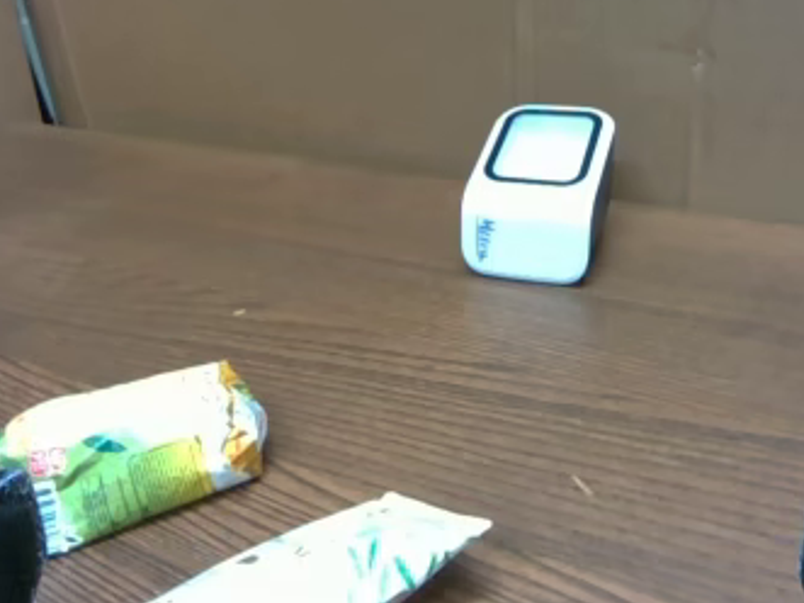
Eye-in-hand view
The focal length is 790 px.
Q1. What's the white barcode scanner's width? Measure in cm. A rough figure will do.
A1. approximately 9 cm

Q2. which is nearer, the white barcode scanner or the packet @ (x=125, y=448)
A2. the packet

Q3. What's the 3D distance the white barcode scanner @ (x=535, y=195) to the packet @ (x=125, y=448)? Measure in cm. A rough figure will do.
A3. approximately 30 cm

